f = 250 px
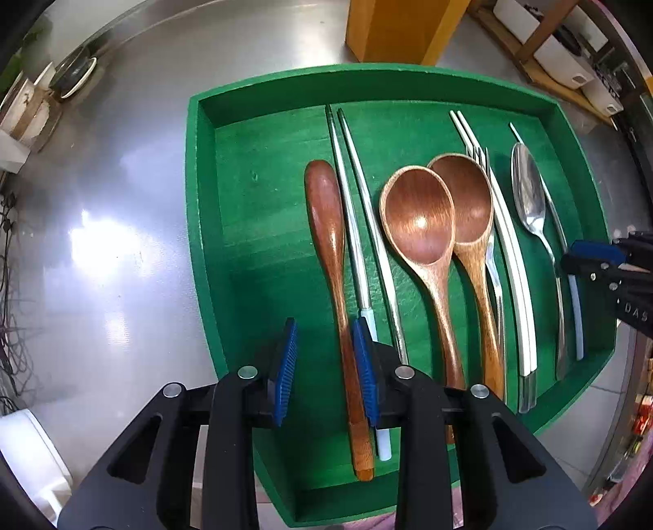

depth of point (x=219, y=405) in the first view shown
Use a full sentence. The distance from the camera to point (x=219, y=405) in the first view shown is 6.0 centimetres.
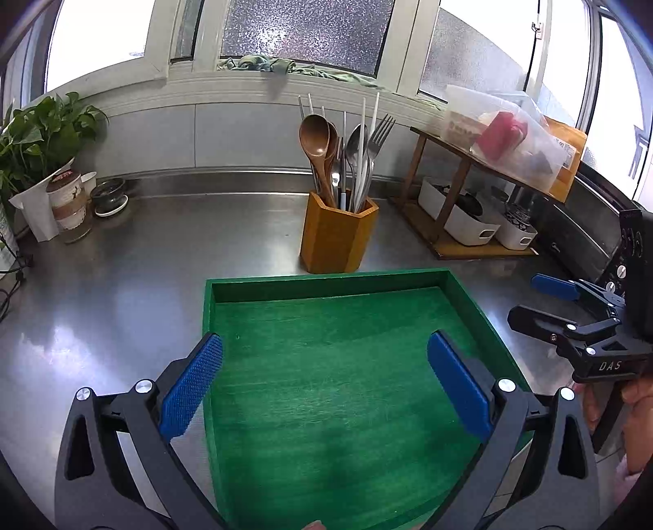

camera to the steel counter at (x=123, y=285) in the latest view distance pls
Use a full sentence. From the lens, the steel counter at (x=123, y=285) in the latest view is about 25.0 centimetres away.
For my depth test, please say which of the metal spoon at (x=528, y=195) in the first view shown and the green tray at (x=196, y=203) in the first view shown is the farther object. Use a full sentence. As for the metal spoon at (x=528, y=195) in the first view shown and the green tray at (x=196, y=203) in the first view shown, the farther away is the metal spoon.
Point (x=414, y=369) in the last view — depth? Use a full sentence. In camera coordinates, point (x=414, y=369) in the last view has a depth of 23.9 centimetres.
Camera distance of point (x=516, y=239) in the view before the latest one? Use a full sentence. Looking through the camera, point (x=516, y=239) in the view before the latest one is about 13.7 centimetres away.
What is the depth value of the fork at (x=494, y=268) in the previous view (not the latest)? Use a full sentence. The estimated depth of the fork at (x=494, y=268) in the previous view (not the latest) from the camera is 13.3 centimetres.
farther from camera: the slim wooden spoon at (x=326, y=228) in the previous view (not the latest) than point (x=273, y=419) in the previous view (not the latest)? yes
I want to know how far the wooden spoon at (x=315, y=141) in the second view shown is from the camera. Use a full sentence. The distance from the camera to the wooden spoon at (x=315, y=141) in the second view shown is 28.1 centimetres.
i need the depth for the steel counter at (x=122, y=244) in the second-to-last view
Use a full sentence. Along the camera's viewing axis, the steel counter at (x=122, y=244) in the second-to-last view is 13.9 centimetres out.
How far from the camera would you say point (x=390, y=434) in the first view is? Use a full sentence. The distance from the camera to point (x=390, y=434) in the first view is 12.4 centimetres.
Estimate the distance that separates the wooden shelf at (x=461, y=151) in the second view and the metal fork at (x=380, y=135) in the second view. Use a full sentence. A straight line from the wooden shelf at (x=461, y=151) in the second view to the metal fork at (x=380, y=135) in the second view would be 16.6 centimetres long.
